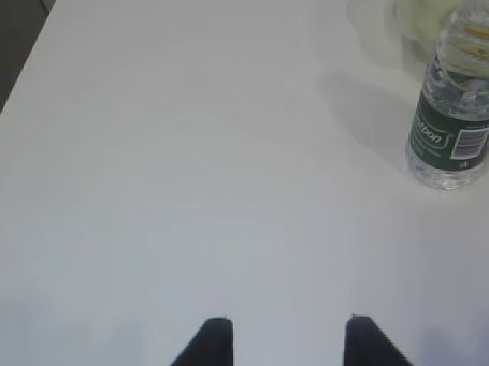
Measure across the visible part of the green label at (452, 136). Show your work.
Physical size ≈ 5.3 cm
Opposite edges: (412, 125), (488, 146)
Size in the image = √((488 - 412)² + (146 - 125)²) = 79 px
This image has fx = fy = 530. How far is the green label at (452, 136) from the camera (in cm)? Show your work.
Distance = focal length × physical size / size in the image = 530 × 5.3 / 79 = 35.6 cm
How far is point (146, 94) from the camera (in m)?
0.483
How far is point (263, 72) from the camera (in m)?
0.492
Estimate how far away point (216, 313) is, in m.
0.363
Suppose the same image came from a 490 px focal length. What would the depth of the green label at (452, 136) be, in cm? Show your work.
Distance = focal length × physical size / size in the image = 490 × 5.3 / 79 = 32.9 cm
